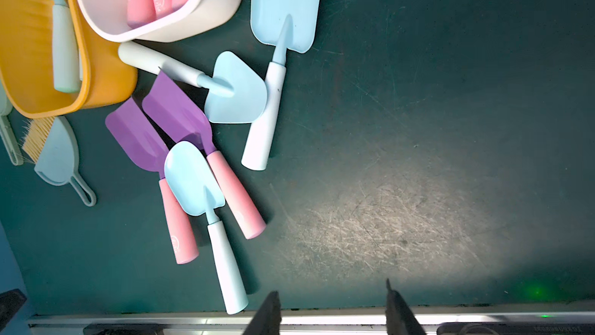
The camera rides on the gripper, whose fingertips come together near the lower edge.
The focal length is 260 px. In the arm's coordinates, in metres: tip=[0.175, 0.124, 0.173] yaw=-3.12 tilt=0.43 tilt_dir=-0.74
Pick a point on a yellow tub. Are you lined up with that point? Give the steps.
Yellow tub: at (108, 89)
Where the gripper would land: (383, 193)
Gap right in the picture ≈ -0.313 m
Gap up in the picture ≈ 0.098 m
Picture right, in the arm's axes = (cos(yaw), sin(yaw)) = (cos(-3.12), sin(-3.12)) = (-1.000, -0.022)
Picture up, in the arm's axes = (-sin(yaw), cos(yaw)) = (0.022, -1.000)
Move = gap right × picture right + gap up × picture up = -0.313 × (-1.000, -0.022) + 0.098 × (0.022, -1.000) = (0.315, -0.091) m
Target = tip + move = (0.175, 0.124) + (0.315, -0.091) = (0.490, 0.033) m
Length of the move = √(0.315² + (-0.091)²) = 0.328 m
Lined up (within 0.02 m)? 0.328 ≥ 0.02, so no
